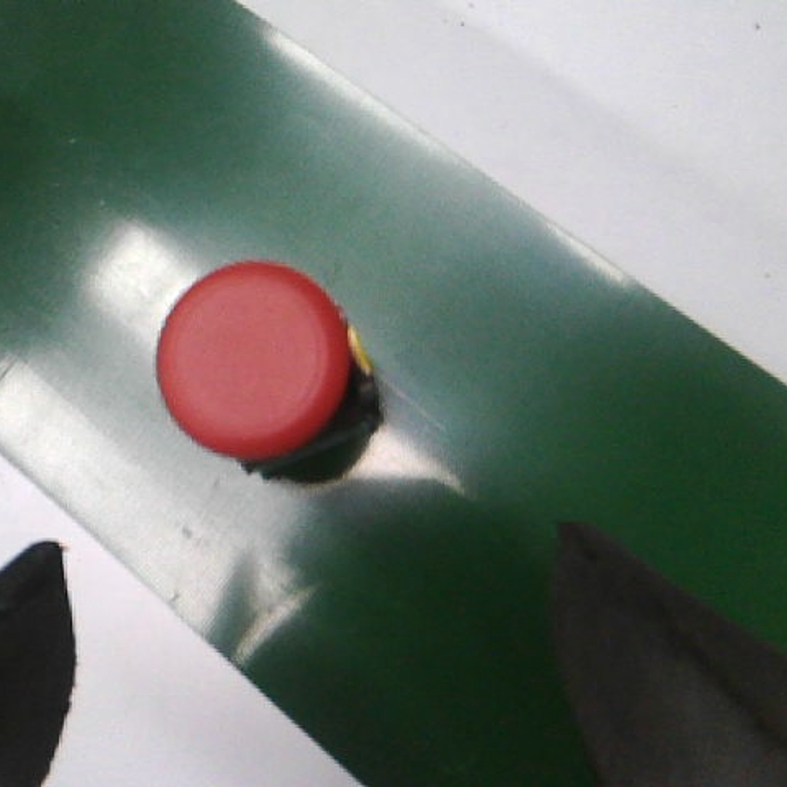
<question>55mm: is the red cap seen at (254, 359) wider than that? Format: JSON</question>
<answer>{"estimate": false}</answer>
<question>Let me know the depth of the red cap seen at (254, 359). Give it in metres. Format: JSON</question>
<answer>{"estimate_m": 0.139}</answer>
